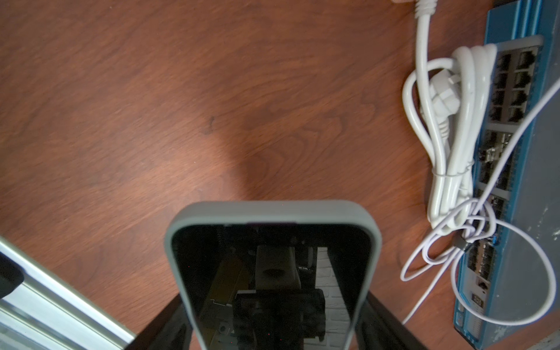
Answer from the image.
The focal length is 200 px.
Say the depth of the spot at <395, 324>. Report lengths in centimetres.
6.8 cm

So is the spot at <119, 192> further from the camera than 26 cm, would you say?
No

By how much does the camera's distance to the spot at <259, 187> exceed its distance to the spot at <223, 271> (centimetres)?
9.6 cm

Estimate how far from the lens the spot at <216, 226> is. Report lengths in centimetres.
7.0 cm

depth from camera for the spot at <82, 52>
Report lengths in centimetres.
11.8 cm

What is the direct line distance between the spot at <82, 52> and the spot at <119, 192> (centimetres)?
8.7 cm

